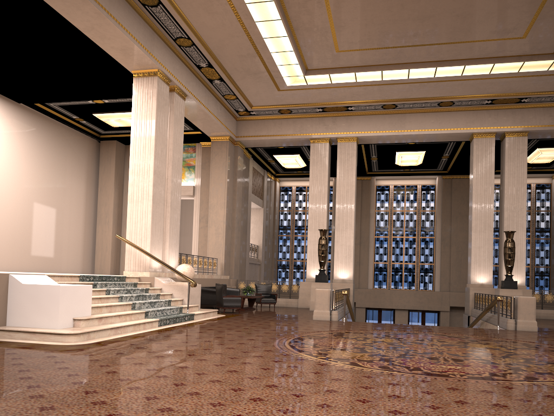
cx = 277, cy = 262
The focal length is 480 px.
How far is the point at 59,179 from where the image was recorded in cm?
1721

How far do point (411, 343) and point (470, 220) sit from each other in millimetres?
10197

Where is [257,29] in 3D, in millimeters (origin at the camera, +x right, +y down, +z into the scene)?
(-486, -5900, 12071)

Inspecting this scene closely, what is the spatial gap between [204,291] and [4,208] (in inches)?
264

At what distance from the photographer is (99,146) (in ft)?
64.0

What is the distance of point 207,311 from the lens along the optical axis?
39.7 ft

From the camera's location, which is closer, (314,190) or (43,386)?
(43,386)

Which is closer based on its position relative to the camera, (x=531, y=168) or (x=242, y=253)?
(x=242, y=253)

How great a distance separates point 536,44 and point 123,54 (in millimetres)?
10671

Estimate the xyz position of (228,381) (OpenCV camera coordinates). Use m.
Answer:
(-0.48, 1.16, 4.69)

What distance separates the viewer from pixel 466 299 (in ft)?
55.7

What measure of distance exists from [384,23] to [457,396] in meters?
10.4

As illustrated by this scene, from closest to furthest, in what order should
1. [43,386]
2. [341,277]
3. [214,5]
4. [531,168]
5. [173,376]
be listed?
[43,386]
[173,376]
[214,5]
[341,277]
[531,168]

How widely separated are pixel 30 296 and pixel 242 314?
6577 mm

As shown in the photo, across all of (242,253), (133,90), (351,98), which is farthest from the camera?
(242,253)

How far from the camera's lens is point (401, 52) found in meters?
13.3

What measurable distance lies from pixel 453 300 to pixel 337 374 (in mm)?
19073

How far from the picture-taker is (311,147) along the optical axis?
59.0 ft

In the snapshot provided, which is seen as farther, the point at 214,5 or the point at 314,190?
the point at 314,190

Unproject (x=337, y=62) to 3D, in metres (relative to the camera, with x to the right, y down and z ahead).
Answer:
(1.77, -5.88, 14.02)

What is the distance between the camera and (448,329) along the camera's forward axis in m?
11.1

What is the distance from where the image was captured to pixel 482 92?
15.5 meters

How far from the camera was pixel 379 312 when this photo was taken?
23.8 meters
